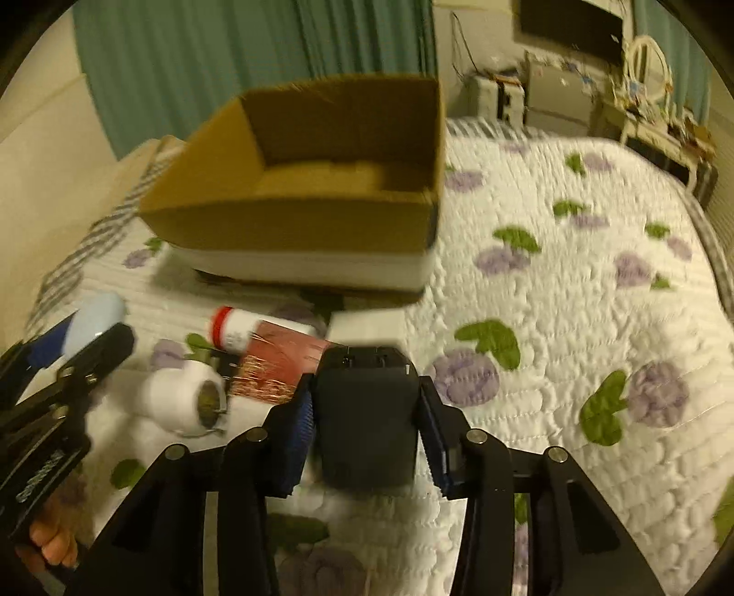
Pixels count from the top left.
(1) what is distance of point x=374, y=182 to the camera
Tell me briefly.
Solution: Point x=374, y=182 sits about 27.8 cm away.
(2) What's the camera's distance to point x=558, y=239? Tell me briefly.
Solution: Depth: 20.4 cm.
(3) Which sits further from the lens, point x=417, y=478 or point x=492, y=314? Tell me briefly.
Solution: point x=492, y=314
(4) Estimate how far from the lens point x=546, y=119 is. Tell me briefly.
Solution: The camera is 106.8 cm from point x=546, y=119.
(5) From where the camera stands, is point x=494, y=300 or point x=400, y=146 closer? Tell me briefly.
Solution: Point x=494, y=300.
(6) how far is it point x=558, y=239 to point x=400, y=146
Tell me briefly.
Solution: Around 18.7 cm.
(7) What distance is there between point x=494, y=300 and point x=546, y=119? Tell me briefly.
Solution: 163.6 cm
